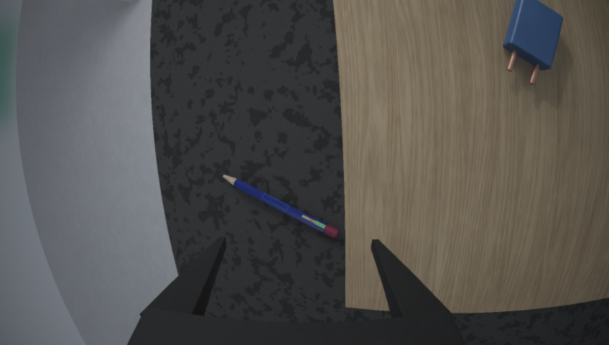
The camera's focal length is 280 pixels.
Input: Check whether the pencil at (x=283, y=207) sits less than 5.2 in away from the jaw tips. (Y/N)
Output: Y
Input: Check whether the charger at (x=533, y=35) sits less than 20 in away from the jaw tips. (Y/N)
Output: Y
Input: Check whether the spot at pixel (x=301, y=296) sits less than 9.5 in away from the jaw tips. (Y/N)
Output: Y
